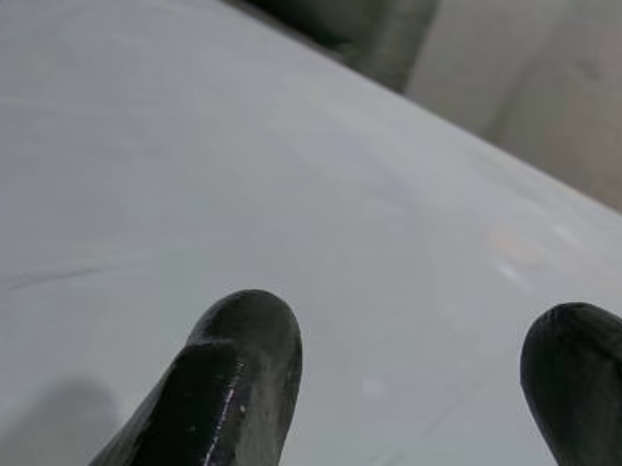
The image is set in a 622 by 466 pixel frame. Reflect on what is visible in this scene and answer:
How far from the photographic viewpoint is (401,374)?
262mm

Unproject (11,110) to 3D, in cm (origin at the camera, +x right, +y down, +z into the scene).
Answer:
(-13.1, -5.3, 29.8)

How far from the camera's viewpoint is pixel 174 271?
24.8 cm

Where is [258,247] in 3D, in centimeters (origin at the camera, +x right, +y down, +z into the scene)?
(-2.3, 0.7, 29.9)

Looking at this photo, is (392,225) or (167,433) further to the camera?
(392,225)

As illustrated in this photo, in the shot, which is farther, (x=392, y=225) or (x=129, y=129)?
(x=392, y=225)

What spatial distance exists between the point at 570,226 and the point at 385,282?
18.41 inches

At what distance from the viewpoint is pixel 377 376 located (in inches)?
9.93

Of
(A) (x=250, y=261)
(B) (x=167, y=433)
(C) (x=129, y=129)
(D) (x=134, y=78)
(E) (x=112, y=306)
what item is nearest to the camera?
(B) (x=167, y=433)

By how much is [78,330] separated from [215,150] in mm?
197

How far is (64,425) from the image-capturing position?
16.3cm

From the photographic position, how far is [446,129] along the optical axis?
824 mm

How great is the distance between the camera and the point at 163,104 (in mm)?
401

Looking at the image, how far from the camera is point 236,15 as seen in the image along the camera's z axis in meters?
0.765

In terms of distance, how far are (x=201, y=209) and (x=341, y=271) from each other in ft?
0.243

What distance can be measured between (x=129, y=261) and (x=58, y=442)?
0.091m

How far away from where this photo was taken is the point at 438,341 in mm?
306

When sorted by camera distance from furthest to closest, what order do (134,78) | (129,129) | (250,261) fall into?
(134,78), (129,129), (250,261)

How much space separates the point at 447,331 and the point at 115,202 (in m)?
0.169

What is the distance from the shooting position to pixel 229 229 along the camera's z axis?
0.299m

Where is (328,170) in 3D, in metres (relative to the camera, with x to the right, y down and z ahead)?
(0.013, -0.042, 0.450)

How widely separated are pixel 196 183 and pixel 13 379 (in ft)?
0.560
